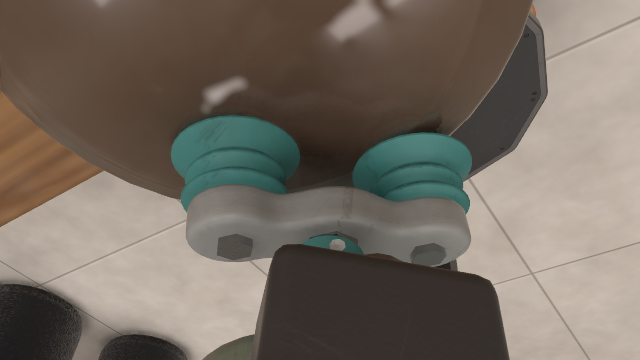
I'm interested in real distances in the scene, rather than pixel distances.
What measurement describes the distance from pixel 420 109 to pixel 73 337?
93.21 inches

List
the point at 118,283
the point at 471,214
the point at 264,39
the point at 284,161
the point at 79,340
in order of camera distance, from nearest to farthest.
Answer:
the point at 264,39, the point at 284,161, the point at 471,214, the point at 118,283, the point at 79,340

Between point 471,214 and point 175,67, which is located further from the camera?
point 471,214

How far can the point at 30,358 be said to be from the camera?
2002 millimetres

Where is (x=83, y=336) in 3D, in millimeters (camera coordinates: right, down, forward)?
(-1001, 662, 2425)

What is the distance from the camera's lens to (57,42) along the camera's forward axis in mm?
129

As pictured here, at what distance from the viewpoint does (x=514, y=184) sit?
5.379 ft

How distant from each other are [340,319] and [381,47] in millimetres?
74

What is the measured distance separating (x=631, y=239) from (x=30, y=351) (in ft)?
6.693

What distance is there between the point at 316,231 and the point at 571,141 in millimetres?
1539

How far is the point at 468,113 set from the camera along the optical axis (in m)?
0.151

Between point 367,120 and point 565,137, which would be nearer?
point 367,120

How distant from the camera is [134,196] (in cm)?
177.3

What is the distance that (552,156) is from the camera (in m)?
1.556

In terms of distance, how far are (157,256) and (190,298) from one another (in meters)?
0.265

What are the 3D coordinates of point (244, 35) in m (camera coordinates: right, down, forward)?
(-0.016, -0.030, 0.121)

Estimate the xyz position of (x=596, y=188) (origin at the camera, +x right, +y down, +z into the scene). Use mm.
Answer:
(787, 24, 1631)

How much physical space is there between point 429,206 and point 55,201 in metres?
1.885

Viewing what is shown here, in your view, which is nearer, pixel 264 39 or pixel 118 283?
pixel 264 39

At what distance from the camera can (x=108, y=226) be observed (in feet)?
6.189

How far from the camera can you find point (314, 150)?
147mm

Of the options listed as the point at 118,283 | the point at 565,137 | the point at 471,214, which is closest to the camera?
the point at 565,137

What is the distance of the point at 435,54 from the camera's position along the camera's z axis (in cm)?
13.1
